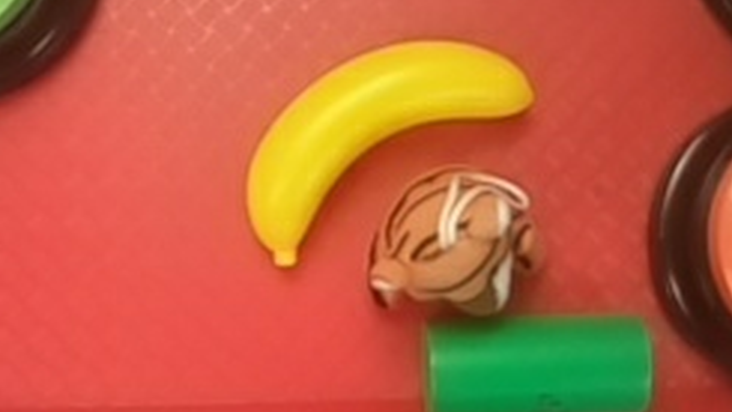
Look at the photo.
Printing this photo line by line beginning at the top, would the banana start printing later than the green block near (x=539, y=365)?
no
If a plate must go to the left of both the banana and the green block near (x=539, y=365) in the image, which one must it go beside, the green block near (x=539, y=365) or the banana?
the banana
If this photo were printed on clear film and viewed from the back, would the green block near (x=539, y=365) be on the right or left of the banana?
left
If each half of the frame held a separate inventory, which half's inventory, right or left, would be missing the tray near (x=49, y=371)?
right
